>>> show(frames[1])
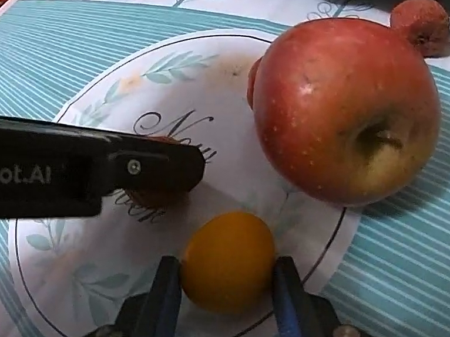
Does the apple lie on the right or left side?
right

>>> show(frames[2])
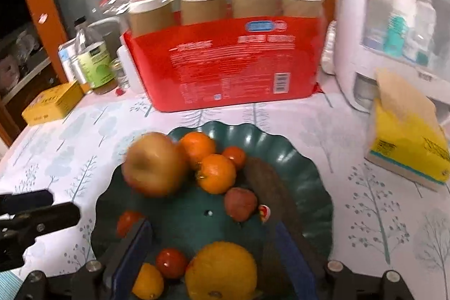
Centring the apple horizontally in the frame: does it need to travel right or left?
right

